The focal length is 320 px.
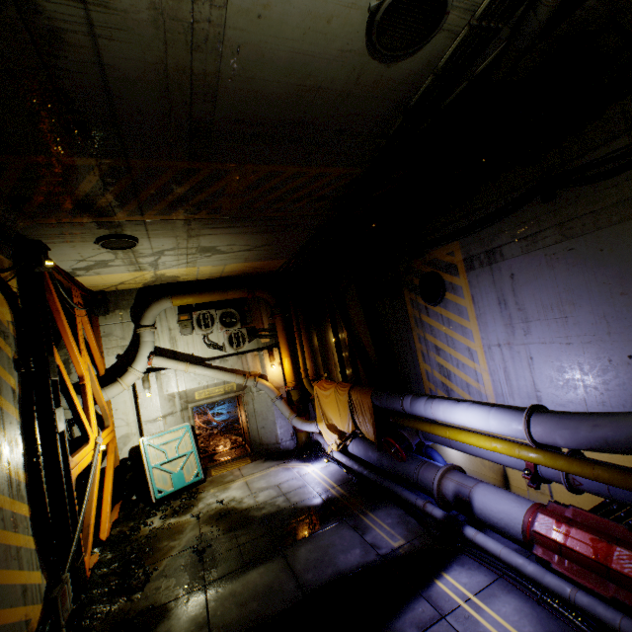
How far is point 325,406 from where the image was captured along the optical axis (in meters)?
11.3

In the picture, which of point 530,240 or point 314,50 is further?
point 530,240

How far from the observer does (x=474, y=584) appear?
4.84 m

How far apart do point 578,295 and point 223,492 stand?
10269 millimetres

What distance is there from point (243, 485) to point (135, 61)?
10.5 metres

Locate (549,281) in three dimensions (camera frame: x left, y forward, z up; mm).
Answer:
(-3897, 5273, 569)

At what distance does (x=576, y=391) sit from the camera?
5160 millimetres

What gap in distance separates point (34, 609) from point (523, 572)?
276 inches

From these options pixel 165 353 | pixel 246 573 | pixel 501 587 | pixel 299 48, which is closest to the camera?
pixel 299 48

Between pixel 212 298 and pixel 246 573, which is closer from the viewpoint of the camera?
pixel 246 573

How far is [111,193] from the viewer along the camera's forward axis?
5.23m

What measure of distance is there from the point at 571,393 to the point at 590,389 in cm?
30

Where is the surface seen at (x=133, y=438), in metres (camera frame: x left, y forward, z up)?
(6.27, 10.88, -4.23)

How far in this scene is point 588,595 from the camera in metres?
3.98

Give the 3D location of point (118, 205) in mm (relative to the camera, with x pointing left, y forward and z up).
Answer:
(3538, 5676, 1978)

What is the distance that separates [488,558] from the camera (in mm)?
5133

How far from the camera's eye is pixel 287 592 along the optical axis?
5395 mm

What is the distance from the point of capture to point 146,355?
424 inches

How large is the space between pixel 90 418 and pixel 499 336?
10.1 metres

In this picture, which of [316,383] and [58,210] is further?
[316,383]

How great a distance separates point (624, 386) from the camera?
15.0 feet

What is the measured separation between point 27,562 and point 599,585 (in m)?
7.69

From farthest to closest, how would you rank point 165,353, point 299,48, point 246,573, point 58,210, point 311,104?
point 165,353
point 246,573
point 58,210
point 311,104
point 299,48
